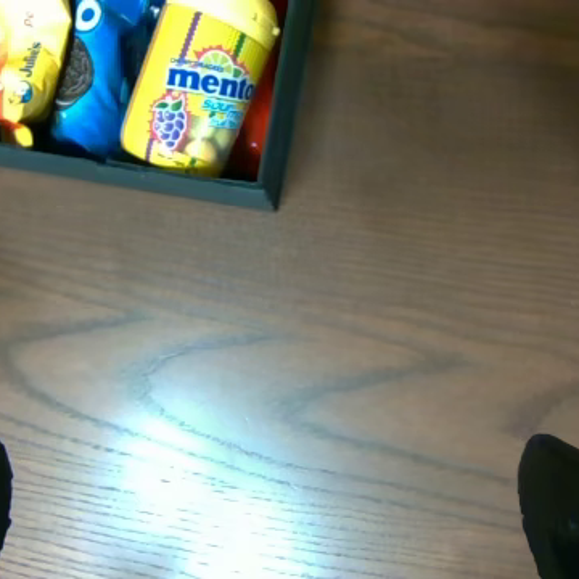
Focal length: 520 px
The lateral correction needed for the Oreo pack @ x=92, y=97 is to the left.
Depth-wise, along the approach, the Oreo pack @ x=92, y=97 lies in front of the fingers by 0.209 m.
